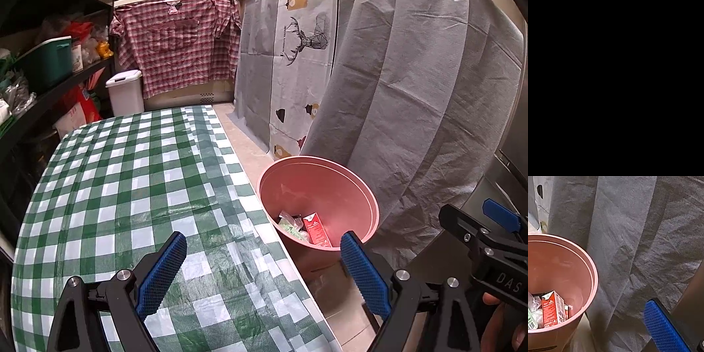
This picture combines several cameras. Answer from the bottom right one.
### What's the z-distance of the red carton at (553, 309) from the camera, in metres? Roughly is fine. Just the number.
0.46

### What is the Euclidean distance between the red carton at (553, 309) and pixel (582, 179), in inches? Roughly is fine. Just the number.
12

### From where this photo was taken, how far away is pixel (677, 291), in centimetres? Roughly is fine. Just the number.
32

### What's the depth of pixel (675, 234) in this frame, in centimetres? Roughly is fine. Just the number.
28

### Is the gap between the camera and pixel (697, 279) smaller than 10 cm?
no

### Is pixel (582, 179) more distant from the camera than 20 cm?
yes

